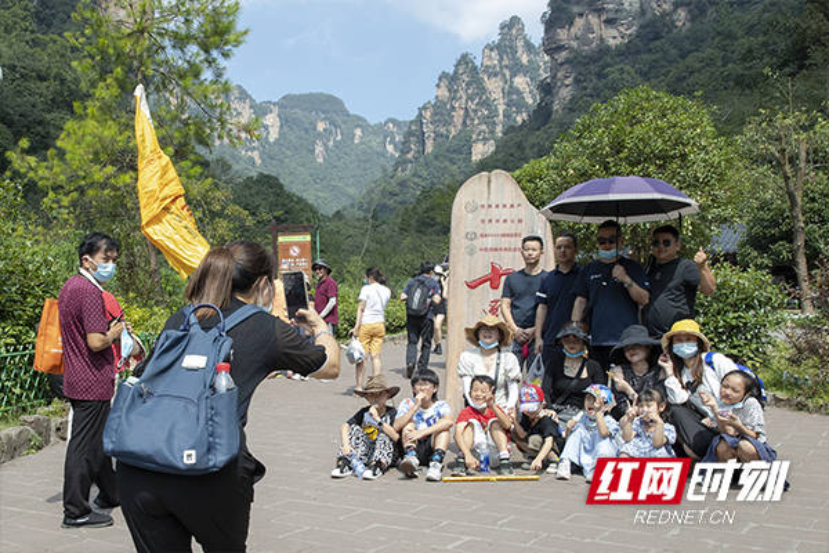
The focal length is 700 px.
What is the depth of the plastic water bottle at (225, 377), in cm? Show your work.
Opposite edges: (224, 361), (224, 393)
Actual size ~ 9.3 cm
Size in pixels = 393 - 361 = 32 px
Distance = focal length * actual size / size in pixels = 700 * 9.3 / 32 = 203.4 cm
